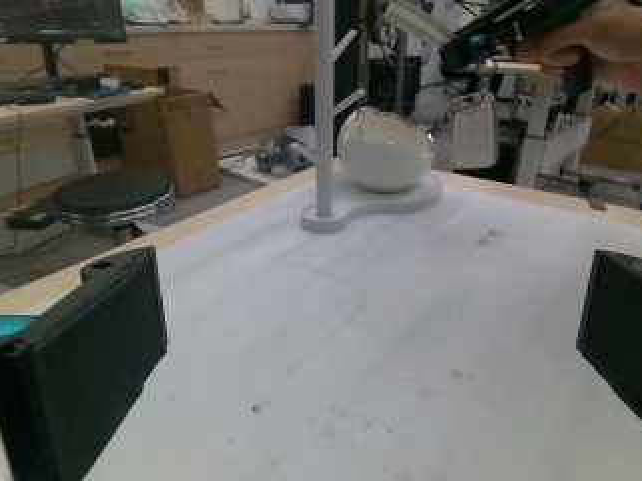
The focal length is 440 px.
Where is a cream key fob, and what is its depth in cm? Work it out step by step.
Location: (472, 121)
Opposite edges: (473, 95), (476, 169)
Span in pixels = sqrt((476 - 473)^2 + (169 - 95)^2) = 74 px
Actual span ≈ 6.7 cm
Distance = focal length * actual span / span in pixels = 440 * 6.7 / 74 = 39.8 cm
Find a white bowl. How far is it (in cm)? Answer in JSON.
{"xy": [384, 147], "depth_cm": 55.2}
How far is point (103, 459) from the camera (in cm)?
25.4
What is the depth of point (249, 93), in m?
3.123
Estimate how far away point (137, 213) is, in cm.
115.2
